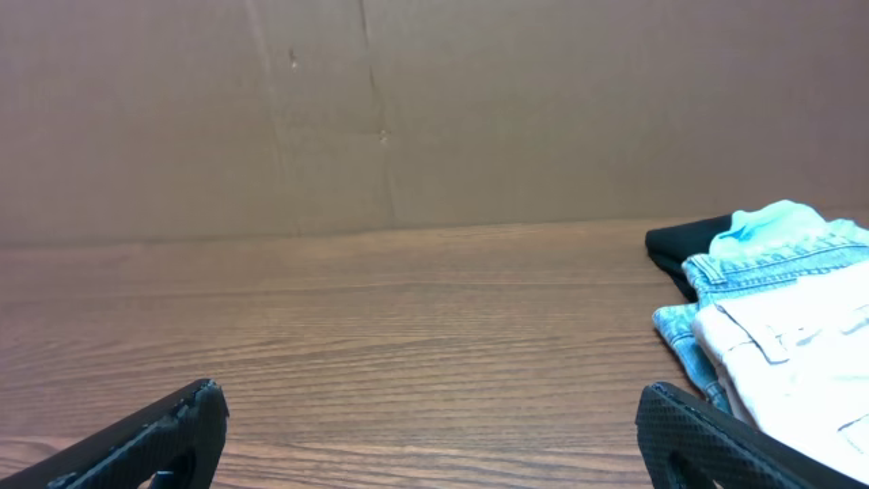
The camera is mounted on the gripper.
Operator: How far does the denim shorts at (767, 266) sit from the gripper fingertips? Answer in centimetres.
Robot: The distance separating the denim shorts at (767, 266) from the fingertips is 39.0 centimetres.
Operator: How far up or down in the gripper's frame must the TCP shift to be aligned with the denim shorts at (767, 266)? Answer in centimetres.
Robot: The up/down offset of the denim shorts at (767, 266) from the tool axis, in the tool frame, is 9.8 centimetres down.
